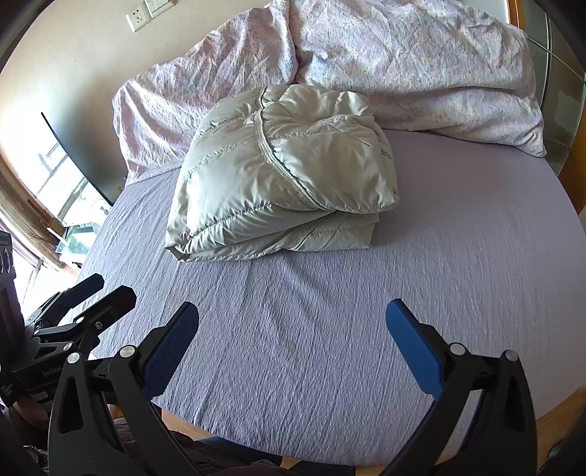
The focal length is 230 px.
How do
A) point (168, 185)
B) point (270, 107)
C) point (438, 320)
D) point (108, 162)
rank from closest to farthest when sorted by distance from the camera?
point (438, 320) < point (270, 107) < point (168, 185) < point (108, 162)

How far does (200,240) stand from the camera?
234 mm

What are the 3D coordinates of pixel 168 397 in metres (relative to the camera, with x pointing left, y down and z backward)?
(0.156, 0.196, -0.207)

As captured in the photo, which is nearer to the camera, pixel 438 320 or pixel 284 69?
pixel 438 320

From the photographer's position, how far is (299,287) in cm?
24.9

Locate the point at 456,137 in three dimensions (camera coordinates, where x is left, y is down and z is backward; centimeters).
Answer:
(-32.3, -20.9, -31.3)

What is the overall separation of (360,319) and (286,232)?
12.5cm

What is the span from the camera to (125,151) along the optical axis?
1.543 feet

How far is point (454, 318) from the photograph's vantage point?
0.596ft

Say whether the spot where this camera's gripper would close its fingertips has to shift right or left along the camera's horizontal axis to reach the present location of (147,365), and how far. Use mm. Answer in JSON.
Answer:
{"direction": "left", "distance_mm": 53}

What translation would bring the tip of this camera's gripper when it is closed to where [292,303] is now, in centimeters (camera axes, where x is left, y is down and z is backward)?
(-0.1, 2.8, -11.1)

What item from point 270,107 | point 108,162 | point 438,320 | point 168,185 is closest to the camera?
point 438,320

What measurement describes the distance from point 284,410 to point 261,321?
0.335 feet

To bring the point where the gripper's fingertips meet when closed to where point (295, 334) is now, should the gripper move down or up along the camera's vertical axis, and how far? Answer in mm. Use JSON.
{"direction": "down", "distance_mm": 57}

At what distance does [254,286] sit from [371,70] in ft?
1.29

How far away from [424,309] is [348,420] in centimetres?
13.4

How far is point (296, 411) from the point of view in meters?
0.18

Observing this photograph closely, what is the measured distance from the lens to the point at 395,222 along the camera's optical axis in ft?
0.86

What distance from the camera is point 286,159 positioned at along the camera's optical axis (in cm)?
20.3

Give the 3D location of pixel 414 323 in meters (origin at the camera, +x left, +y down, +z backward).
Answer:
(-0.053, 0.034, -0.082)

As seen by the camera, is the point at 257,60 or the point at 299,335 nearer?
the point at 299,335

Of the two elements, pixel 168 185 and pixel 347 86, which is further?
pixel 168 185

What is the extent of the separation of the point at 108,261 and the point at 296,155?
0.45 m

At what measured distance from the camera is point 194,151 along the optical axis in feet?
0.91

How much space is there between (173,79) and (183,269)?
0.40m

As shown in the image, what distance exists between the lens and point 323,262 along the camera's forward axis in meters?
0.26

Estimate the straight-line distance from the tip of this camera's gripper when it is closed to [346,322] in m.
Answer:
0.11
